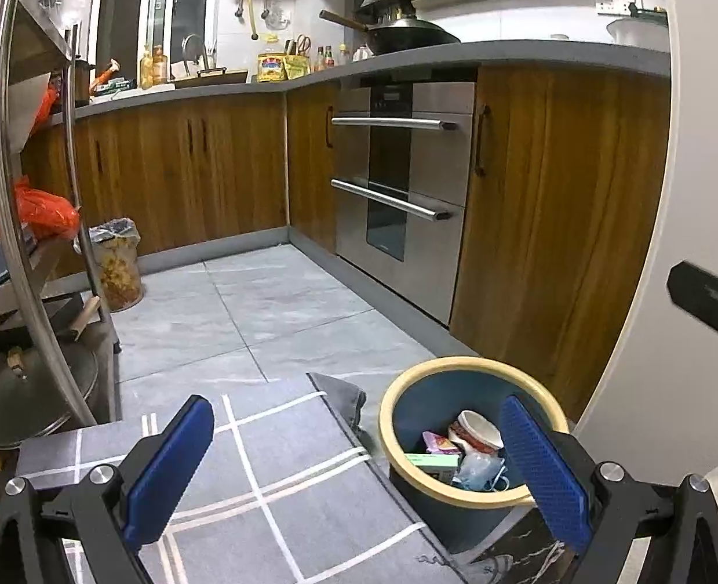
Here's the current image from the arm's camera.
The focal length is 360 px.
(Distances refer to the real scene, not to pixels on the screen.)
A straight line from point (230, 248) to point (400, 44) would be 114.9 centimeters long.
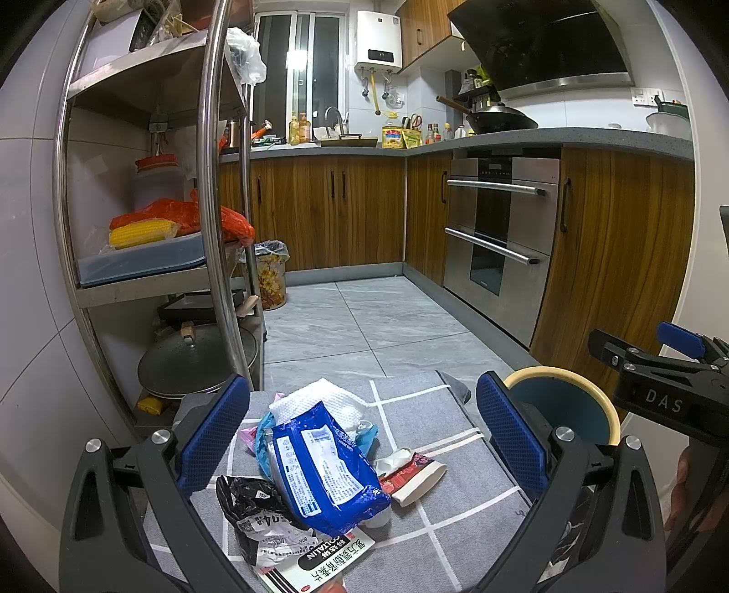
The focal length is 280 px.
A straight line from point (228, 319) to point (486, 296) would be 89.7 centimeters long.
